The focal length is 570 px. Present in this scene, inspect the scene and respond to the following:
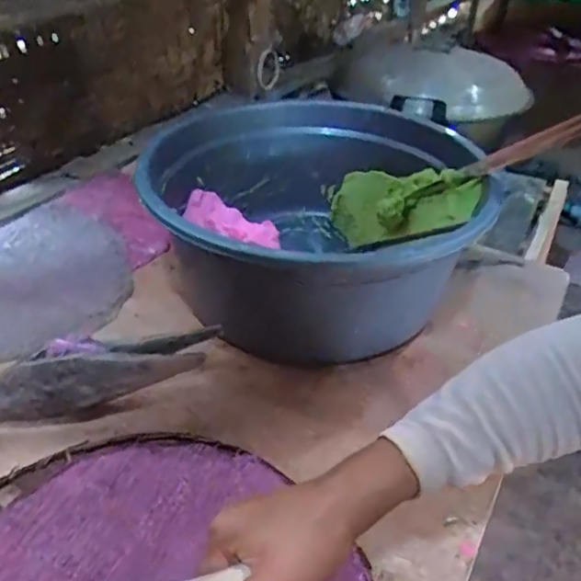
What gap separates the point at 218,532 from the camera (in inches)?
12.79

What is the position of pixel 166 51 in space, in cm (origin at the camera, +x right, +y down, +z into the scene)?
(-26.5, -51.3, 121.8)

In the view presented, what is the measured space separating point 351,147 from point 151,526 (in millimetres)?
574

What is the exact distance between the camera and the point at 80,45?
1033 mm

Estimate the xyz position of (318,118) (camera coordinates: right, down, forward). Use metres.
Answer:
(0.040, -0.247, 0.815)

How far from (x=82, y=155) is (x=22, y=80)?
189 mm

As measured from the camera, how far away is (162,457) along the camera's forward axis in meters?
0.52

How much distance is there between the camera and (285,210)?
0.91m

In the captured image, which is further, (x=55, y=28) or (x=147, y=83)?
(x=147, y=83)

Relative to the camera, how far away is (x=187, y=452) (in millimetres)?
522

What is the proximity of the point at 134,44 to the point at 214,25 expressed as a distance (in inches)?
8.77

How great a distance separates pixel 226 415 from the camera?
1.905 ft

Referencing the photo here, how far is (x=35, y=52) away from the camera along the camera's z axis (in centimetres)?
95.3

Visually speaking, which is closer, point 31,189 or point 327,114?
point 327,114

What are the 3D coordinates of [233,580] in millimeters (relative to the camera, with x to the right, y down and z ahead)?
(-30, 152, 298)

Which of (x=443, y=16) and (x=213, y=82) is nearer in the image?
(x=213, y=82)

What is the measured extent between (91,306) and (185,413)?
219 mm

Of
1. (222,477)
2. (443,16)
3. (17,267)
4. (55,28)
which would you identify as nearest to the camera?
(222,477)

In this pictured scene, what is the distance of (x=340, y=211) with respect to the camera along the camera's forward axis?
83.8cm

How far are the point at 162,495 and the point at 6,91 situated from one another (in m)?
0.76

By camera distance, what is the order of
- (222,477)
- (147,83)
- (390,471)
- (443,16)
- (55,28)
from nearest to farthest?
(390,471) → (222,477) → (55,28) → (147,83) → (443,16)

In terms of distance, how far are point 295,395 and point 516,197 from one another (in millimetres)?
1120

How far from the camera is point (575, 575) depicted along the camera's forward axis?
54.30 inches
